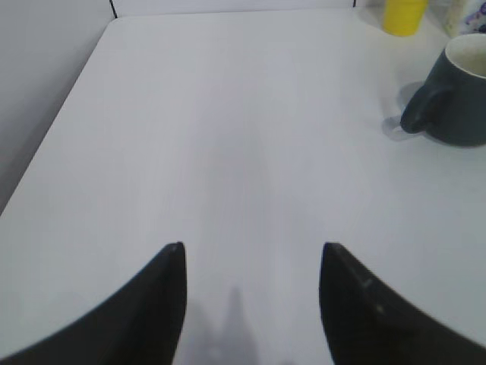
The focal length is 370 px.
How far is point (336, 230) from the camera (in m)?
0.328
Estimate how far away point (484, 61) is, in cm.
39.3
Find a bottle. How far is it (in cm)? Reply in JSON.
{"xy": [404, 14], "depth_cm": 51.9}
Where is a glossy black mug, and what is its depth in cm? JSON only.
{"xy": [446, 108], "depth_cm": 36.6}
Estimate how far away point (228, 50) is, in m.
0.542
